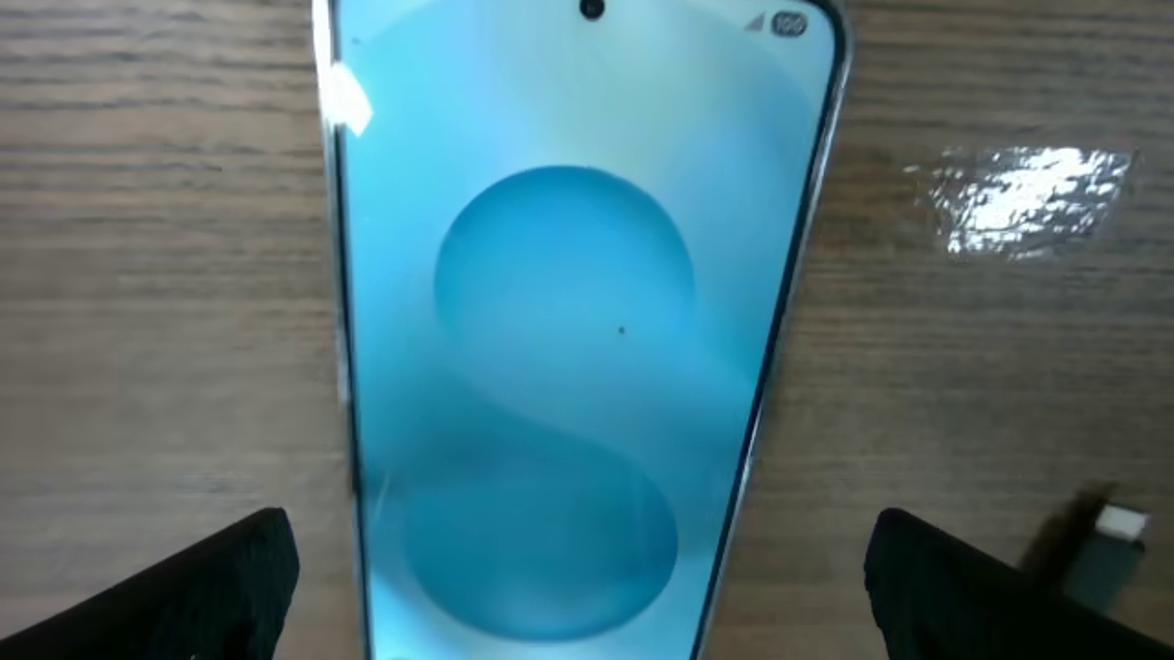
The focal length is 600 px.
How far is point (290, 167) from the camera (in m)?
0.093
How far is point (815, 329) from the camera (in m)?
0.107
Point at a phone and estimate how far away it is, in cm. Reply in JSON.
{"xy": [576, 140], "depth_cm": 8.6}
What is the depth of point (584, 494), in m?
0.108
